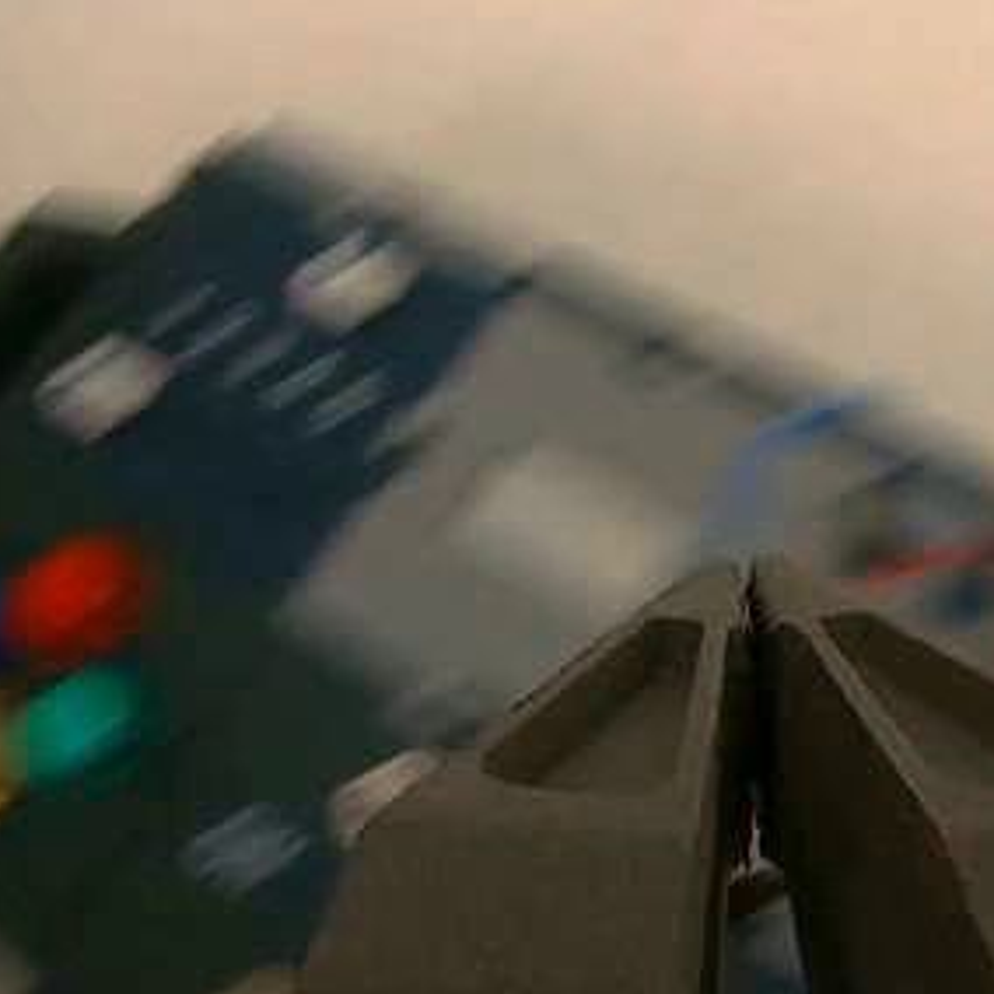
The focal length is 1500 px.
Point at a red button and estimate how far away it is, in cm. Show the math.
Location: (78, 589)
Opposite edges: (5, 602), (145, 602)
Span in the image = 145 - 5 = 140 px
True span ≈ 3.5 cm
Depth = focal length × true span / span in the image = 1500 × 3.5 / 140 = 37.5 cm
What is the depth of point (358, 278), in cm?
38.5
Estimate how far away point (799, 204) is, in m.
0.478
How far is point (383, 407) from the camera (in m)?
0.369
